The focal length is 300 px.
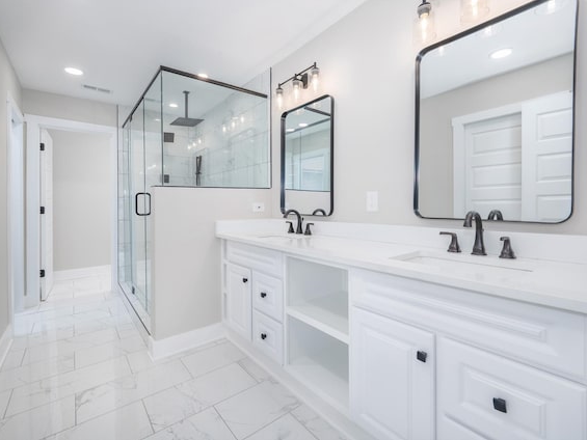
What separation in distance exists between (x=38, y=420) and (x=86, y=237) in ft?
13.2

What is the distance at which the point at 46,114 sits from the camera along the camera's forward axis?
346cm

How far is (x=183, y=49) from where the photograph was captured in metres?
2.51

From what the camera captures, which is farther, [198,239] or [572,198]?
[198,239]

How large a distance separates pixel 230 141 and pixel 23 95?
94.3 inches

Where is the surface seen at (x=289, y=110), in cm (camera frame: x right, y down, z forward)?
(-3, -92, 253)

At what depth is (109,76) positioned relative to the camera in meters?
3.02

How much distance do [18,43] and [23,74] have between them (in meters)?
0.72

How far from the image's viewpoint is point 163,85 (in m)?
2.40

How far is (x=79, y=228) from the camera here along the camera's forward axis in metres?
4.90

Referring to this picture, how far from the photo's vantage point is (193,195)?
2344 millimetres

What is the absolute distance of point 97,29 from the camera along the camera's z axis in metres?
2.25

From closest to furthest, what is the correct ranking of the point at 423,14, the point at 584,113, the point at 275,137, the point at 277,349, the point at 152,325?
the point at 584,113 → the point at 423,14 → the point at 277,349 → the point at 152,325 → the point at 275,137

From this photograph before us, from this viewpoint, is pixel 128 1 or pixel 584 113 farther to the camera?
pixel 128 1

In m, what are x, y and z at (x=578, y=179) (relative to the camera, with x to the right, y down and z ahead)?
(1.08, -0.16, 1.10)

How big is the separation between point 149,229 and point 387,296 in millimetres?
2039

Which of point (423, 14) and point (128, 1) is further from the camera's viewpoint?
point (128, 1)

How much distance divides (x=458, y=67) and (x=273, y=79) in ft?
5.55

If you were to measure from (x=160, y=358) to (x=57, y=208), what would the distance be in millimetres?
3822

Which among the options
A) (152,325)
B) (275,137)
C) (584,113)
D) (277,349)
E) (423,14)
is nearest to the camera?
(584,113)

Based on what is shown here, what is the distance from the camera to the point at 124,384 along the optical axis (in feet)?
6.18

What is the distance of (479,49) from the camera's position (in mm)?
1372

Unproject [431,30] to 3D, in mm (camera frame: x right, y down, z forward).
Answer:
(697, -954, 1483)
